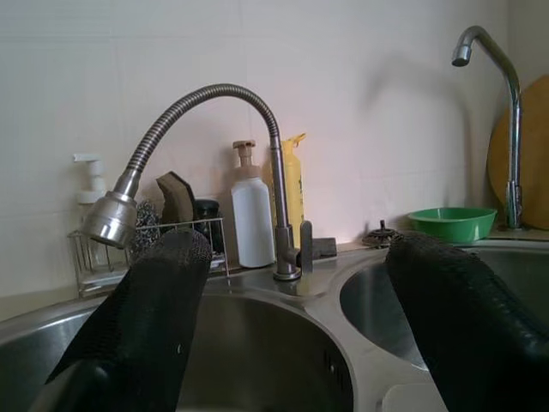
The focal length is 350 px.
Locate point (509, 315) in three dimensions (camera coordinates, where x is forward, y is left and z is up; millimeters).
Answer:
(59, -40, -19)

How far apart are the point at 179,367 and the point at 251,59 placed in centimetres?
56.3

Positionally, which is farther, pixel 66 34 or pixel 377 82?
pixel 377 82

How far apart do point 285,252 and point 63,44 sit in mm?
431

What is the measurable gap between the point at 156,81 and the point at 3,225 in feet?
0.989

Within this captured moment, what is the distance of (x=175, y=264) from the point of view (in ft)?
0.246

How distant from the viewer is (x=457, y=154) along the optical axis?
71.2cm

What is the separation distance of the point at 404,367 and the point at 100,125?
0.499m

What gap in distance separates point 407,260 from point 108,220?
10.42 inches

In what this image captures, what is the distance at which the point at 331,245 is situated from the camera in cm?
58.9

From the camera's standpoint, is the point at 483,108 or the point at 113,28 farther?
the point at 483,108

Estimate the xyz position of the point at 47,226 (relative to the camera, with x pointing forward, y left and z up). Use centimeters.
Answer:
(50.8, 33.6, -3.1)

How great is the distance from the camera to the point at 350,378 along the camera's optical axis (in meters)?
0.261

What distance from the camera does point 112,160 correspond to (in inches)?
20.55

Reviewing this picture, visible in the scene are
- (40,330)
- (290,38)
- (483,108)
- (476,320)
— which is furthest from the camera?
(483,108)

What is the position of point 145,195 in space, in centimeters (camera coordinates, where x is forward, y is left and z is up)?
(53.8, 20.3, 1.6)

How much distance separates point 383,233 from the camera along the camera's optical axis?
622 millimetres

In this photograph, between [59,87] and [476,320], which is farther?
[59,87]

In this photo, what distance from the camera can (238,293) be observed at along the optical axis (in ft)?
1.510

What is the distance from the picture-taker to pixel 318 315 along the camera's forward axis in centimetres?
37.9

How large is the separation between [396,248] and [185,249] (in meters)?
0.056

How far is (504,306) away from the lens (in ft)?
0.199

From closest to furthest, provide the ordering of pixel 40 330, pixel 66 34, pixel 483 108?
pixel 40 330 < pixel 66 34 < pixel 483 108
